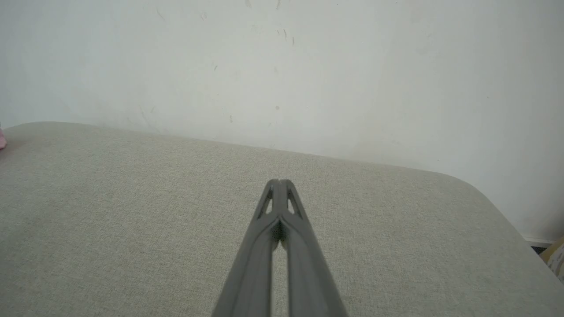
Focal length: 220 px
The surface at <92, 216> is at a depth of 265 millimeters.
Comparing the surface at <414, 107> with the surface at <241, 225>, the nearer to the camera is the surface at <241, 225>.
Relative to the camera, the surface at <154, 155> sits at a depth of 396 millimeters.
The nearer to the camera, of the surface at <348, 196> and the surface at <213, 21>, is the surface at <348, 196>.
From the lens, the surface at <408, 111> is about 490 millimeters away.
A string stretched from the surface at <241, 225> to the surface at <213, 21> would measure 445 millimeters.
